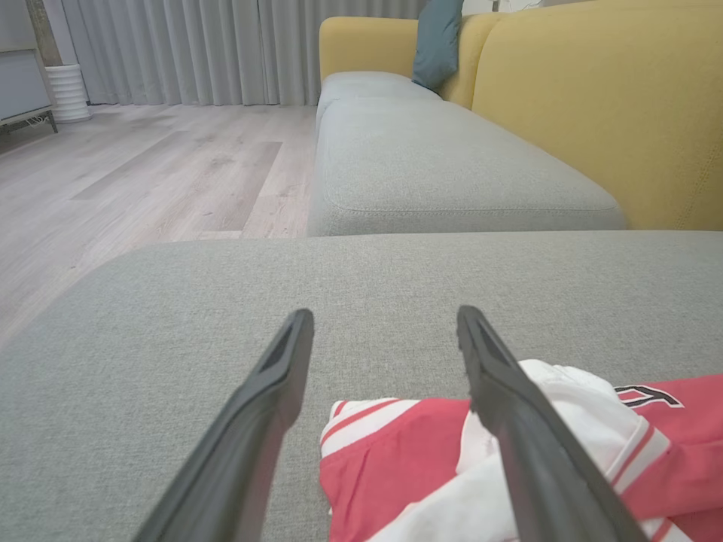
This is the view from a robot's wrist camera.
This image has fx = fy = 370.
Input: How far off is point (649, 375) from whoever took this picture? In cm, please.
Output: About 22.4 centimetres.
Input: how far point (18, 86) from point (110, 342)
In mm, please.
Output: About 2778 millimetres.
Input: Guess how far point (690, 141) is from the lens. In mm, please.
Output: I'd say 546 millimetres.
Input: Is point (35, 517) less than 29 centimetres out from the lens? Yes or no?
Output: Yes
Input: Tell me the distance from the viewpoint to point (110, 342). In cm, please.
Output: It's roughly 27.3 centimetres from the lens.
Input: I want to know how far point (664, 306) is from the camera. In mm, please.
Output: I'd say 284 millimetres.
